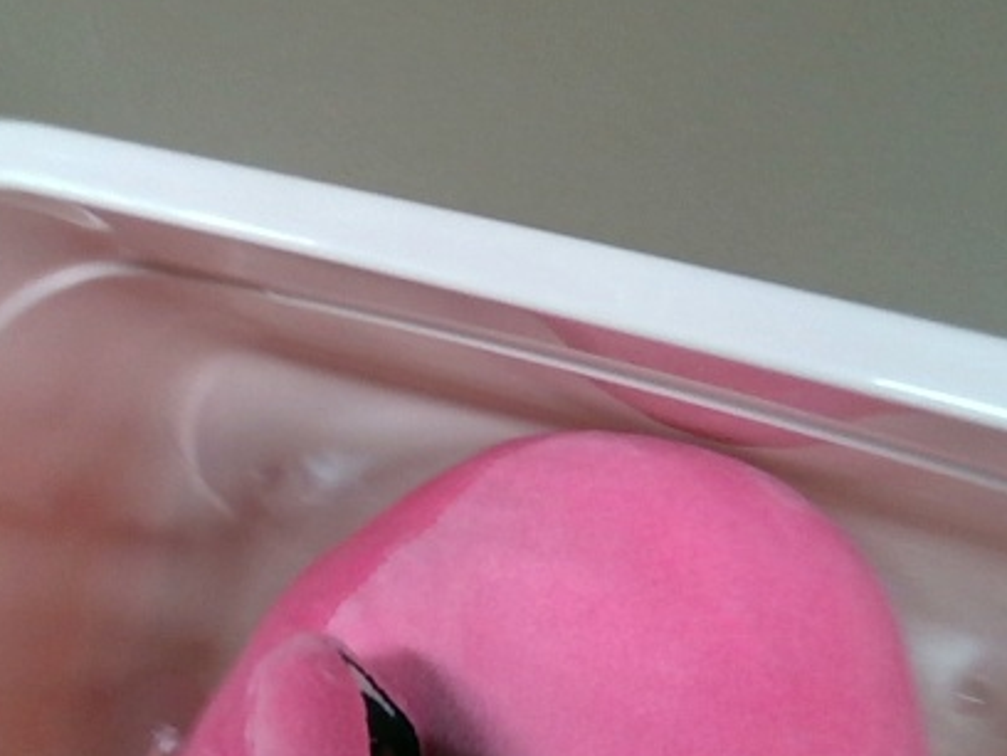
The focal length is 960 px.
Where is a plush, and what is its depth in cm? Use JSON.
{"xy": [642, 658], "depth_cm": 18.0}
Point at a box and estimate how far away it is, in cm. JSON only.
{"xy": [40, 399], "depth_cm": 23.1}
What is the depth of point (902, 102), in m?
0.256
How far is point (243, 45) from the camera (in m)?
0.302
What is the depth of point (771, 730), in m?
0.175
